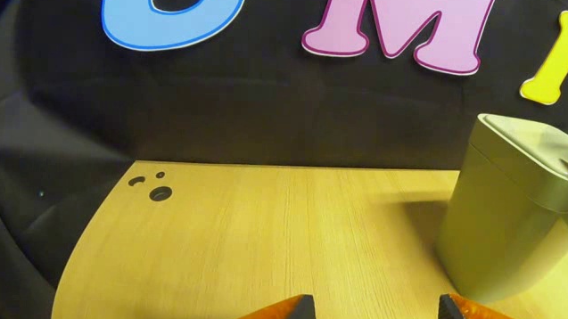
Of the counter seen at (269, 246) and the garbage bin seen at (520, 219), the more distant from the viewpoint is the counter.
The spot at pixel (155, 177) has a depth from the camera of 25 inches.
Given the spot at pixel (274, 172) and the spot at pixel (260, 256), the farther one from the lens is the spot at pixel (274, 172).
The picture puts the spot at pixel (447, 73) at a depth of 18 inches.
